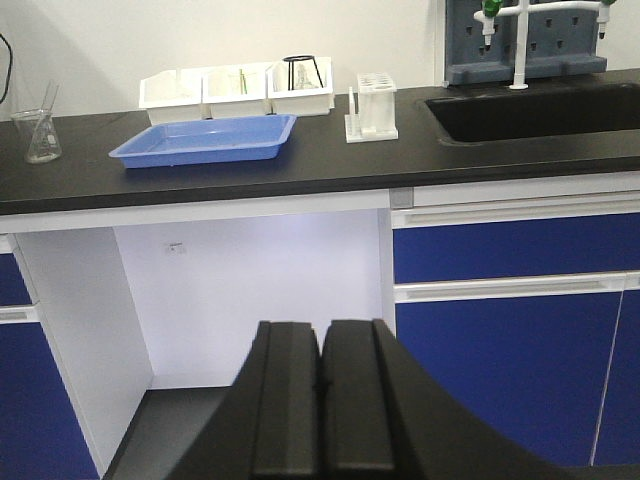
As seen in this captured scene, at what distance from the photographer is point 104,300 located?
116.7 centimetres

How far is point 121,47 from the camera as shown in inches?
55.23

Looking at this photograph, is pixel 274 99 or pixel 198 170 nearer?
pixel 198 170

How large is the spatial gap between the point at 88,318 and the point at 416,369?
1.149 m

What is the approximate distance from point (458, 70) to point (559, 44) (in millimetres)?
284

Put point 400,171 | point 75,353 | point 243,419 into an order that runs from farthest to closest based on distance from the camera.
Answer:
point 75,353
point 400,171
point 243,419

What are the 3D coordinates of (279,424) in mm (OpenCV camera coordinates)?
(-7, 32, 79)

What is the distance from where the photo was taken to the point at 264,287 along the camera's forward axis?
4.216 feet

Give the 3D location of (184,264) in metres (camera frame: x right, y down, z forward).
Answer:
(-0.351, 0.099, 1.264)

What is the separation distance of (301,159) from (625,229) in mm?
545

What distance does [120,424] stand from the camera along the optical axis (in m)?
1.216

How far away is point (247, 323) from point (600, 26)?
42.79 inches

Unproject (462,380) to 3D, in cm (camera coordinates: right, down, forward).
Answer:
(26.8, 29.3, 93.8)

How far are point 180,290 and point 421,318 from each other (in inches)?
27.06

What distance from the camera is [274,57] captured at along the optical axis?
1.397m

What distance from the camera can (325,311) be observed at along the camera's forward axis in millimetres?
1313

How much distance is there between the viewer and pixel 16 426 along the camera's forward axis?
3.413 feet

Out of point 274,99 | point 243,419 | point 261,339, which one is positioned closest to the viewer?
point 243,419

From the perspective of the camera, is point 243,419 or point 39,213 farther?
point 39,213

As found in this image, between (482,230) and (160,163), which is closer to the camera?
(482,230)

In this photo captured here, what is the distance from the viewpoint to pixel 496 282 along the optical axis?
33.39 inches

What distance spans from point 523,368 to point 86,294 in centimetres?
91.6

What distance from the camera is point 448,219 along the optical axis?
2.645 ft
